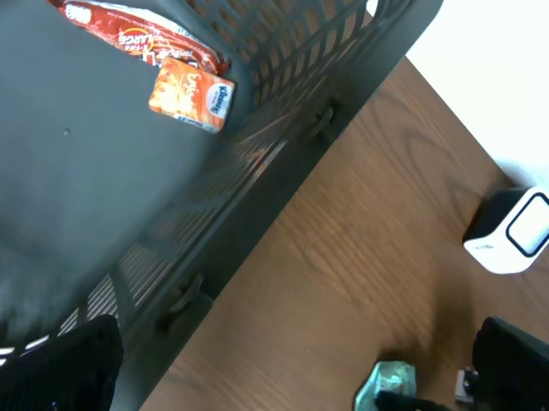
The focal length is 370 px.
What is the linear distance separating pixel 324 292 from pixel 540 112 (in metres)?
0.395

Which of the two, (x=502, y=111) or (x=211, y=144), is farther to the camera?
(x=502, y=111)

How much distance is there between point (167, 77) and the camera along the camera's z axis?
1.202 feet

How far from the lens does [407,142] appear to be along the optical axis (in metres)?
0.550

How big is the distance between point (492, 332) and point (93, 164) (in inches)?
14.39

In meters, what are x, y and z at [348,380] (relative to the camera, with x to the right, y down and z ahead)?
(0.096, 0.228, 0.475)

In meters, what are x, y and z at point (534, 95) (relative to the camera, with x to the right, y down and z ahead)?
(0.357, -0.152, 0.485)

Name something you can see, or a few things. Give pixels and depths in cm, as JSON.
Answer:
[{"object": "orange packet", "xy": [192, 94], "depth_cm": 37.1}]

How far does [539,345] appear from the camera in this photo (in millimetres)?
73

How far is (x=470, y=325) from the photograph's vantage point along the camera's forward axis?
0.558 meters

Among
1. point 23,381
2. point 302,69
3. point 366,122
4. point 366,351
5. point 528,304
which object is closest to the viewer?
point 23,381

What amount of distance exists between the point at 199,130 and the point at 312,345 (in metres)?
0.292

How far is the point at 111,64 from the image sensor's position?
14.79 inches

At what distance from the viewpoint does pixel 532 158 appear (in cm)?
56.4

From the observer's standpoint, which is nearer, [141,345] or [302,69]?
[141,345]

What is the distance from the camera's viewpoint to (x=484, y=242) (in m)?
0.532

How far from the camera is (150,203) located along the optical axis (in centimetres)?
38.0

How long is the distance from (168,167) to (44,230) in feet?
0.410
